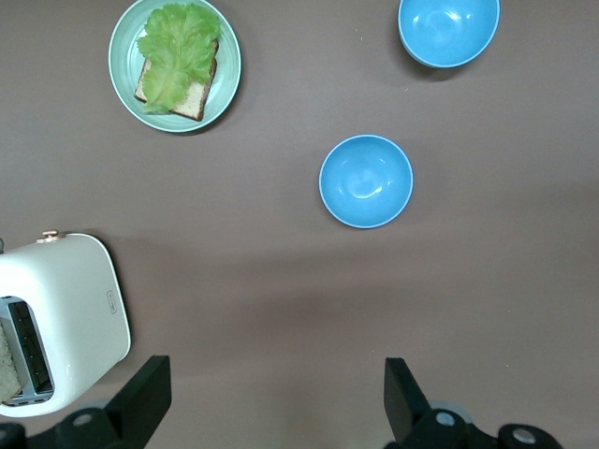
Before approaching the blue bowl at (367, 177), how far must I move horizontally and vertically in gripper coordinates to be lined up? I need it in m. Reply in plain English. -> Aligning the claw with the blue bowl at (367, 177) in the gripper frame takes 0.11 m to the right and 0.11 m up.
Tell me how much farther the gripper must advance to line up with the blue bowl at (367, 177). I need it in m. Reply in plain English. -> The blue bowl at (367, 177) lies ahead of the gripper tips, along the gripper axis, by 0.41 m.
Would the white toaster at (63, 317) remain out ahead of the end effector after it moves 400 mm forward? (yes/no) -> No
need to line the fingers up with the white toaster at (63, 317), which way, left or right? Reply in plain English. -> To grasp the white toaster at (63, 317), the jaws have to slide left.
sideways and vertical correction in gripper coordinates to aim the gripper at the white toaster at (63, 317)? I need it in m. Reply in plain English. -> The alignment correction needed for the white toaster at (63, 317) in the tool frame is 0.30 m to the left and 0.08 m down.
